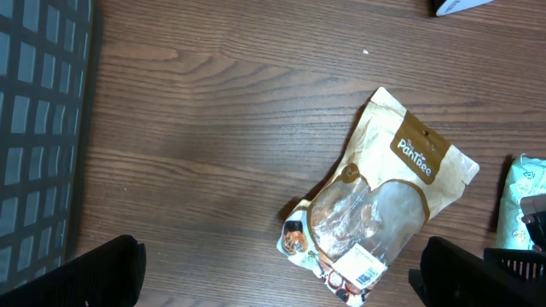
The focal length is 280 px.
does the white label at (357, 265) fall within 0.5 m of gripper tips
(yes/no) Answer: Yes
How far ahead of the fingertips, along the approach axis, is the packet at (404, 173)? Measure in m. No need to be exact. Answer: 0.20 m or so.
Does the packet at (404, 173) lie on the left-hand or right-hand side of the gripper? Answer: right
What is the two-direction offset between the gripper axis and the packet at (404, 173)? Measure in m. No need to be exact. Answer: It's 0.14 m right and 0.08 m down in the gripper's frame.
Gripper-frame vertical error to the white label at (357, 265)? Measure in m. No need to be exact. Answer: You'd move 0.17 m down.
